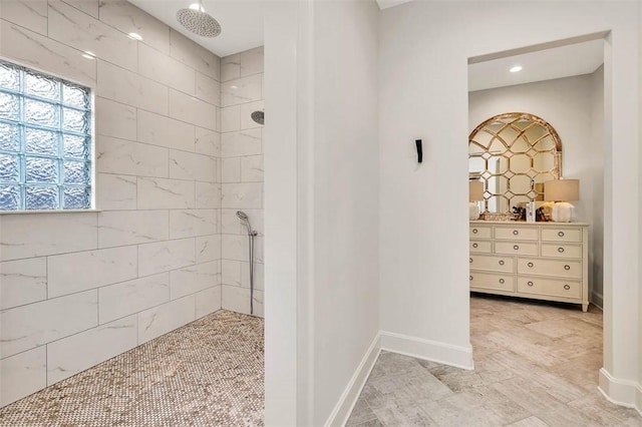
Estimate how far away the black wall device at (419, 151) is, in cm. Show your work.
Edges: (418, 139), (420, 163)
Physical size ≈ 18.3 cm
Apparent size = √((420 - 418)² + (163 - 139)²) = 24 px
Focal length ≈ 300 px
Depth = focal length × physical size / apparent size = 300 × 18.3 / 24 = 228.8 cm
